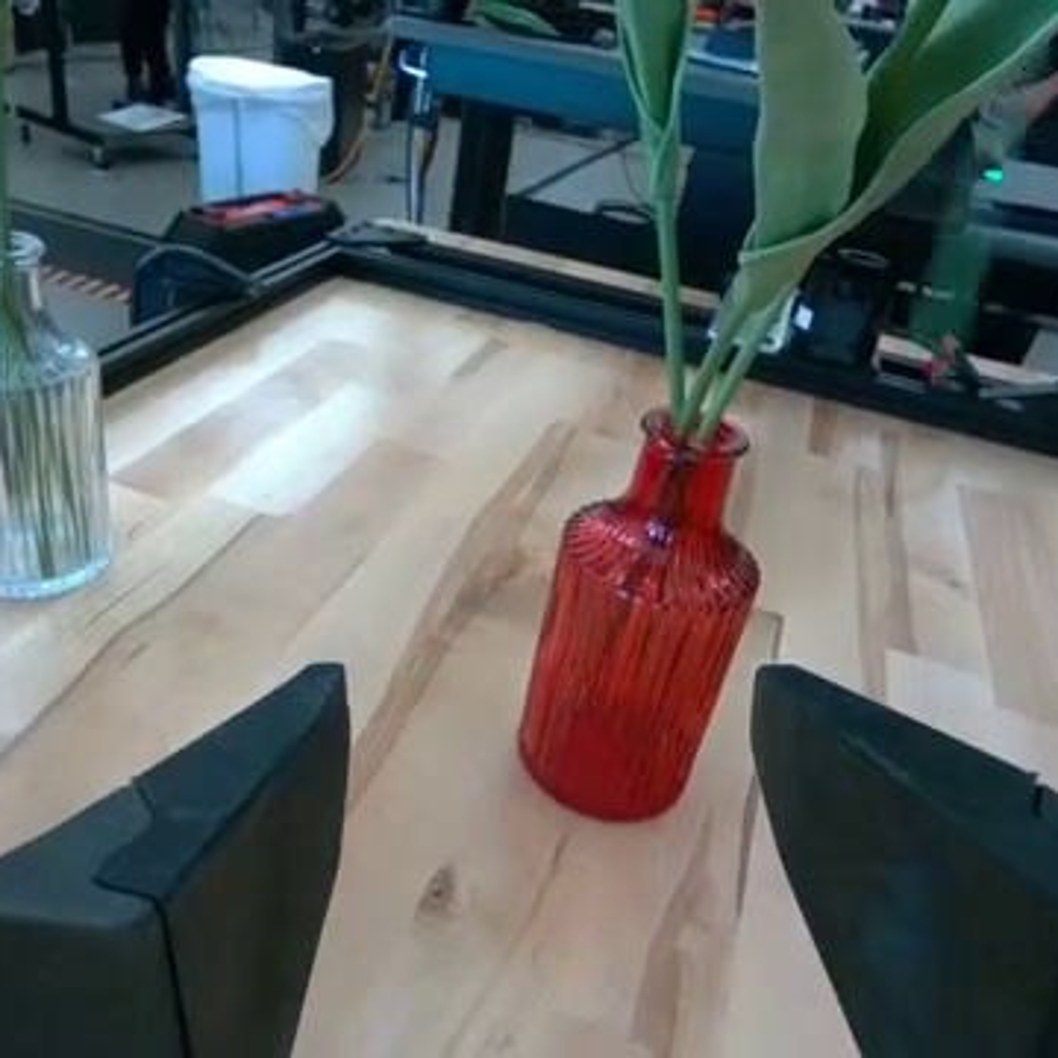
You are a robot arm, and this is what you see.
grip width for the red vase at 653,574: 0.05 metres
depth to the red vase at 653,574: 0.26 metres
